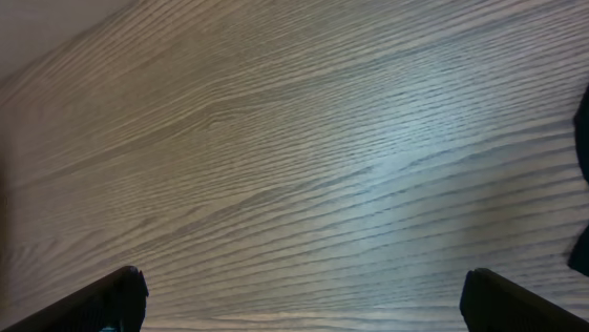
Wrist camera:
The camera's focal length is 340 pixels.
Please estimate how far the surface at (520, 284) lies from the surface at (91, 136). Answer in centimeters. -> About 49.0 centimeters, straight-line.
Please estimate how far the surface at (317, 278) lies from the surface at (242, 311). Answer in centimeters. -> About 9.5 centimeters, straight-line.
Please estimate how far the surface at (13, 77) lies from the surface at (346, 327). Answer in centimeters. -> About 58.4 centimeters, straight-line.
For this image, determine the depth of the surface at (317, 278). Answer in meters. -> 0.319 meters from the camera.
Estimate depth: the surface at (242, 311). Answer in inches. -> Looks like 14.0 inches.
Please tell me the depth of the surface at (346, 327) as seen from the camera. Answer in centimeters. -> About 30.8 centimeters.
